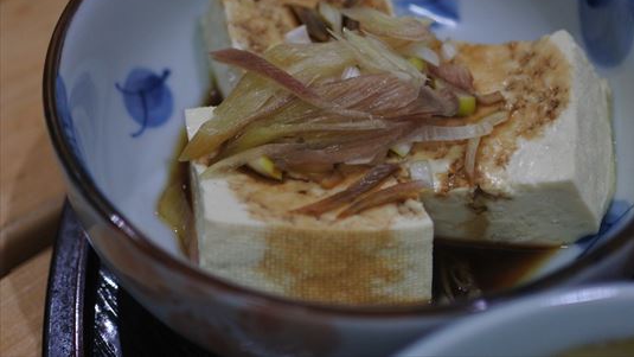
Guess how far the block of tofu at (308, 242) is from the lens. It's roughly 258 mm from the lens.
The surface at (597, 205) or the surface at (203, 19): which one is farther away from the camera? The more distant is the surface at (203, 19).
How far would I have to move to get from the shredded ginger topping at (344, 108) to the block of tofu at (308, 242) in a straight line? Around 33 mm.
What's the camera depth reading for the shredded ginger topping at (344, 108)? Its depth is about 276 mm.
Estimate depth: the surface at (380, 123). Around 277 mm.
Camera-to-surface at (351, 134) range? Its depth is about 277 mm.
